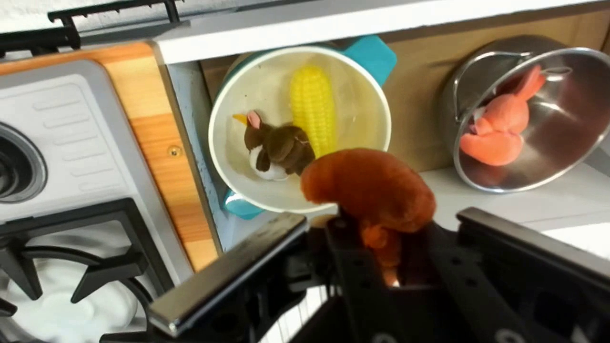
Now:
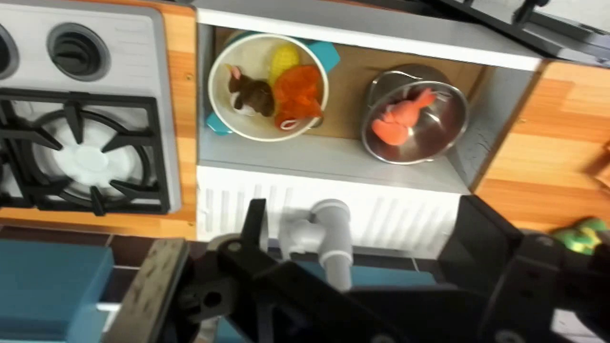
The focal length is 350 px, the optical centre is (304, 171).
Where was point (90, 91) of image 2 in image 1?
[33, 213]
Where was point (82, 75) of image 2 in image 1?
[12, 195]
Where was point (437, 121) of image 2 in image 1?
[558, 110]
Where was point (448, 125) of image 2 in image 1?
[581, 110]
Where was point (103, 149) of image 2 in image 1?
[75, 299]
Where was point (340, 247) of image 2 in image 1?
out of view
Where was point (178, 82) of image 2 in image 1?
[161, 163]
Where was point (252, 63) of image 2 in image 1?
[267, 103]
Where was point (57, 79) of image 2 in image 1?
out of view
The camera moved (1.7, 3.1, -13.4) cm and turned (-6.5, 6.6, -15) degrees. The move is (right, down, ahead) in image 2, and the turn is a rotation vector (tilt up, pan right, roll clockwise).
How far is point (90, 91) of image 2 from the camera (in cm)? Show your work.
Match in image 1: (33, 213)
Lens distortion: small
Without the rotation = (33, 213) rotated by (6.5, -6.6, 15) degrees = (-36, 91)
Parallax in x = -36 − 90 = -126 px
Pixels from centre = -36 − 304 = -340 px
Depth = (focal length × move right − pixels from centre × move ahead) / parallax = (350 × 1.7 − (-340) × (-13.4)) / (-126) = (595 − 4556) / (-126) = -3961 / (-126) = 31.4 cm
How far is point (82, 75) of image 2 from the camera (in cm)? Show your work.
Match in image 1: (12, 195)
Lens distortion: small
Without the rotation = (12, 195) rotated by (6.5, -6.6, 15) degrees = (-58, 64)
Parallax in x = -58 − 82 = -140 px
Pixels from centre = -58 − 304 = -362 px
Depth = (focal length × move right − pixels from centre × move ahead) / parallax = (350 × 1.7 − (-362) × (-13.4)) / (-140) = (595 − 4850.8) / (-140) = -4255.8 / (-140) = 30.4 cm
